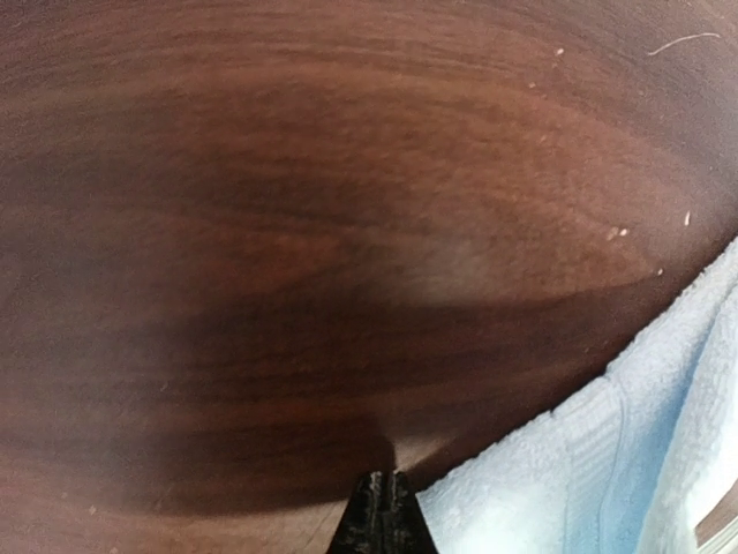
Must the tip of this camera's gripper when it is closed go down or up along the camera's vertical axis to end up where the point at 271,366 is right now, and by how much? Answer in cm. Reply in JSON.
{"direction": "up", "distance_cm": 3.6}

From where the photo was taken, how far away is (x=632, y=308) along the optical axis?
10.2 centimetres

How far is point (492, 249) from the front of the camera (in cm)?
8.5

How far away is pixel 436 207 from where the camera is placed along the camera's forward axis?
0.259ft

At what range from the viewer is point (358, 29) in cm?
6.5

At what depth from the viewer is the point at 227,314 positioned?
0.075m

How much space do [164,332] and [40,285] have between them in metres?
0.032

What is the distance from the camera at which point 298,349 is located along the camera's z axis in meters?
0.081

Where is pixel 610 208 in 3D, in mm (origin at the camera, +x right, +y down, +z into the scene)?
(62, -21, 90)

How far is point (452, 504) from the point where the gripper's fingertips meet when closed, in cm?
2.0

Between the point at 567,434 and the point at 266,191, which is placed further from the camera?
the point at 567,434

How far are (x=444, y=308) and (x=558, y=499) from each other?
0.233 feet

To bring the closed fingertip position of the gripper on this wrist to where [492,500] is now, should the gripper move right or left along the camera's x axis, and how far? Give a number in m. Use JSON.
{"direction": "right", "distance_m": 0.031}

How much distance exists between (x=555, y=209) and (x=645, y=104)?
0.155ft

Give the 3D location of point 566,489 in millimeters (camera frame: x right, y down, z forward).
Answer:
(57, 60, 97)

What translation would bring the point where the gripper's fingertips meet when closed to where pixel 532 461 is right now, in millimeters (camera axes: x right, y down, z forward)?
(42, -4, 4)

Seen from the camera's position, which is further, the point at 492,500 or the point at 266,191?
the point at 492,500

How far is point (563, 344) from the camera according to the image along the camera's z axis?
9.8 centimetres

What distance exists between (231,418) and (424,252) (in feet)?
0.188

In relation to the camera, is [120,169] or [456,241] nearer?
[120,169]

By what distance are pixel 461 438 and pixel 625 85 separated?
0.107 metres

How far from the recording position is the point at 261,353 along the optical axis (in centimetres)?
7.9

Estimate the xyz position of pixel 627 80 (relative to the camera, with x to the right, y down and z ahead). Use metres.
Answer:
(0.068, -0.057, 0.081)

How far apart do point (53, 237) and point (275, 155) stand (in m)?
0.051

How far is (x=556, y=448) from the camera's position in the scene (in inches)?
3.86
